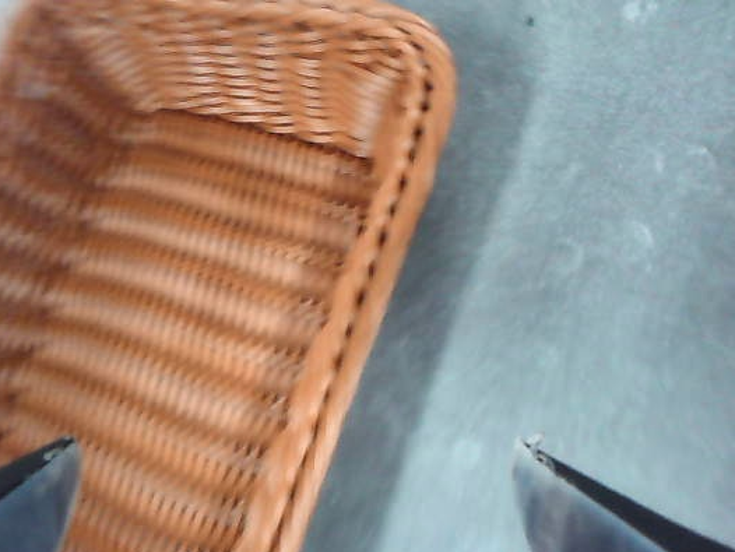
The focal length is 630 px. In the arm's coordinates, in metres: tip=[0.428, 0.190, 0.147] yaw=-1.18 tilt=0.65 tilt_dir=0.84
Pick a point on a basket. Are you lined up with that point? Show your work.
Basket: pixel (173, 217)
Where the gripper would land if lowered vertically: (405, 460)
Gap right in the picture ~ -0.104 m
Gap up in the picture ~ 0.110 m
Picture right, in the arm's axes = (cos(yaw), sin(yaw)) = (cos(-1.18), sin(-1.18)) = (0.381, -0.925)
Picture up, in the arm's axes = (-sin(yaw), cos(yaw)) = (0.925, 0.381)
Move = gap right * picture right + gap up * picture up = -0.104 * (0.381, -0.925) + 0.110 * (0.925, 0.381) = (0.062, 0.138) m
Target = tip + move = (0.428, 0.190) + (0.062, 0.138) = (0.490, 0.328) m
Distance to move = sqrt(0.062**2 + 0.138**2) = 0.151 m
Lined up (within 0.02 m)? 0.151 >= 0.02, so no
